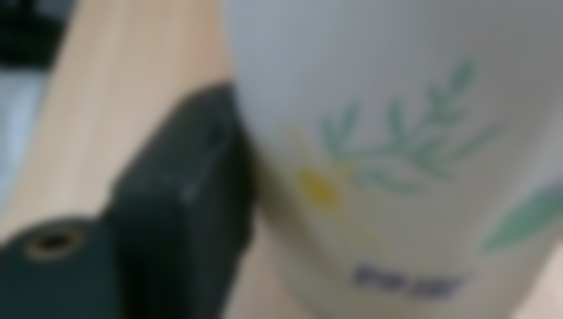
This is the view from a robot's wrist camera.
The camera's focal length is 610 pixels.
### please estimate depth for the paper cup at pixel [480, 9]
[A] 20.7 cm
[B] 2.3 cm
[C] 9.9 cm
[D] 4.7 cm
D

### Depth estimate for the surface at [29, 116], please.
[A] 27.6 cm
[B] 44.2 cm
A

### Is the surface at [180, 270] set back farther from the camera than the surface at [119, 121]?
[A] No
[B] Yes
A

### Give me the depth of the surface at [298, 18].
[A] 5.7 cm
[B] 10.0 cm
A

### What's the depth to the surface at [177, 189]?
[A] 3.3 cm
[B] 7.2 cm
B

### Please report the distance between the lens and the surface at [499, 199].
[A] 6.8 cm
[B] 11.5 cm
A

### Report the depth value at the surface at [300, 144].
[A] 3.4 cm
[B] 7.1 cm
B

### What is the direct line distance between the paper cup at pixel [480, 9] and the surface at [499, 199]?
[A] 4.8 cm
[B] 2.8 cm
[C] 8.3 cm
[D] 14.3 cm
B

